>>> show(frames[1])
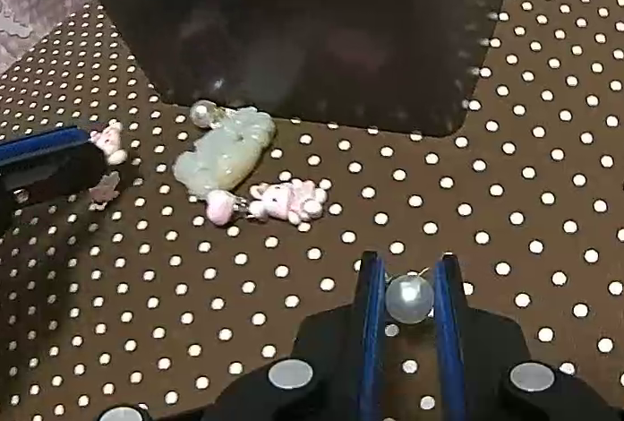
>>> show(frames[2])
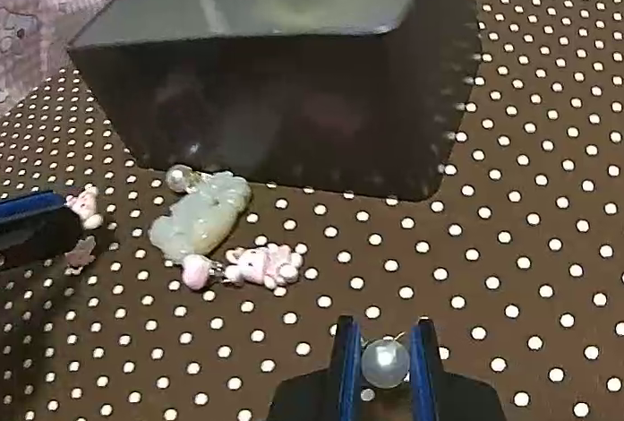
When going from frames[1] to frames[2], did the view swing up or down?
Up.

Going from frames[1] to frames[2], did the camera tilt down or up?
Up.

